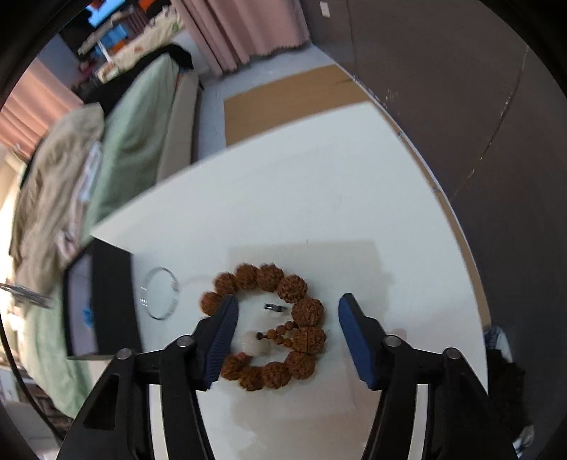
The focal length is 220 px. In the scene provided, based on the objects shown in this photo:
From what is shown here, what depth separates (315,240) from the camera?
0.15 meters

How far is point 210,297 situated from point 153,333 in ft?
0.29

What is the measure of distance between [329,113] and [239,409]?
27.1 cm

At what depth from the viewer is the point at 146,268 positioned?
7.51 inches

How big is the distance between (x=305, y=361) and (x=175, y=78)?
1175 mm

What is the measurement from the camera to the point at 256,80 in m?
1.00

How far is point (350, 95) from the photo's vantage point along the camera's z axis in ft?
2.54

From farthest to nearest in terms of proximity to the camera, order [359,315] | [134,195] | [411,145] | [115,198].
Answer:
1. [411,145]
2. [134,195]
3. [115,198]
4. [359,315]

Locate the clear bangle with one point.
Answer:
(160,293)

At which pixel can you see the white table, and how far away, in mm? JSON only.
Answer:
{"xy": [319, 198], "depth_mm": 161}

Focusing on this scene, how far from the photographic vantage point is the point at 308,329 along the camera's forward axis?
0.396ft

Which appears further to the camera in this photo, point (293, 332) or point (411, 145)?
point (411, 145)

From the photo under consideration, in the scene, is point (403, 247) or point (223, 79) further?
point (223, 79)

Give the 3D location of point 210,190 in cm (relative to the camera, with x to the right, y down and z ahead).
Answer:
(-7.3, -5.1, 19.5)

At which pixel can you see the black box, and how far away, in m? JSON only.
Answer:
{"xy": [103, 304], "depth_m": 0.138}

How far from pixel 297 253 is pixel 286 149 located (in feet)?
0.32

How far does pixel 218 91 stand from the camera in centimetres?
107.0

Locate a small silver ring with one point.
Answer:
[176, 287]

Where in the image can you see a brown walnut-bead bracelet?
(284,326)

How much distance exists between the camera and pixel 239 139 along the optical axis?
84.2 cm

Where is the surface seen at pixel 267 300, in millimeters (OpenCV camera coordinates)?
(-13, 40, 149)

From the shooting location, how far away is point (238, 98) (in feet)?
3.19
